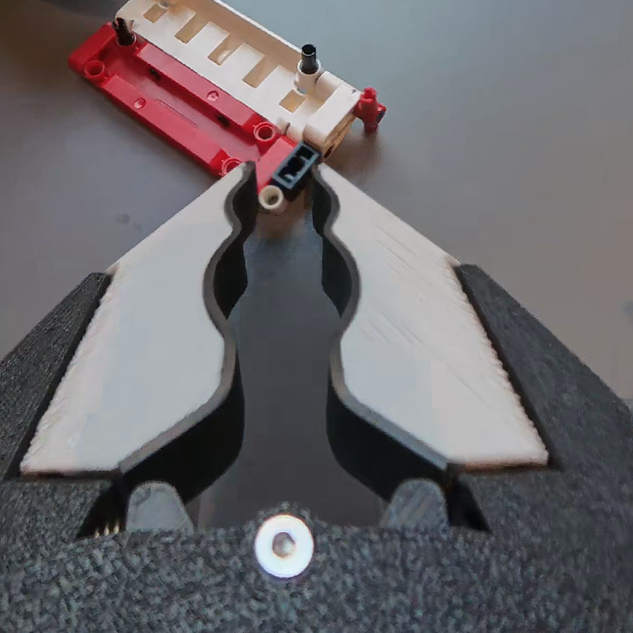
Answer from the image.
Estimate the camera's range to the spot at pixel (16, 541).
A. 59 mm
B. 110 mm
A.

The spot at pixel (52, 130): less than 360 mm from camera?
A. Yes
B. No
A.

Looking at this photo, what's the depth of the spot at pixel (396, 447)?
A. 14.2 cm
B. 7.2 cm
B.

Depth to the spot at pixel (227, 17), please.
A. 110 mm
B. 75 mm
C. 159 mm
C.

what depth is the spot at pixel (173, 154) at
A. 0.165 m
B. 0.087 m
A.

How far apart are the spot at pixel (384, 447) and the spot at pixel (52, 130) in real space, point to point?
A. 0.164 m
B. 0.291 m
A.

